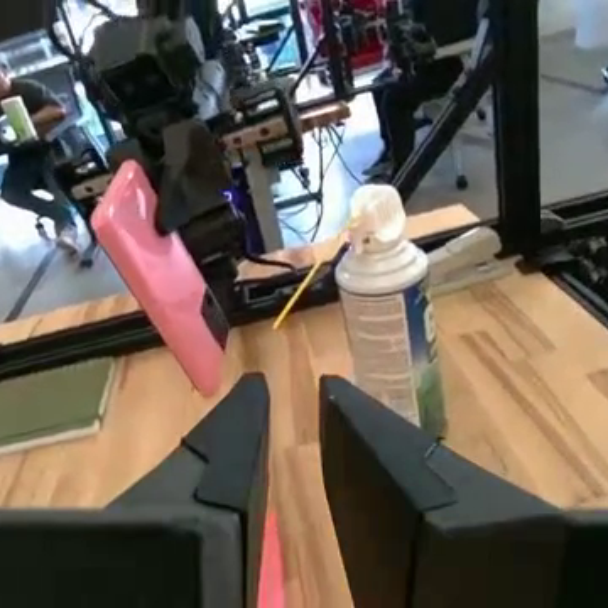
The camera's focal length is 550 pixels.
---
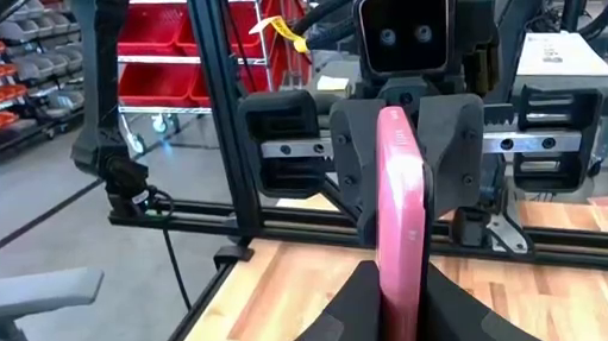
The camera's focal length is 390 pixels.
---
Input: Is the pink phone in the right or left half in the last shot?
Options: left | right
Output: right
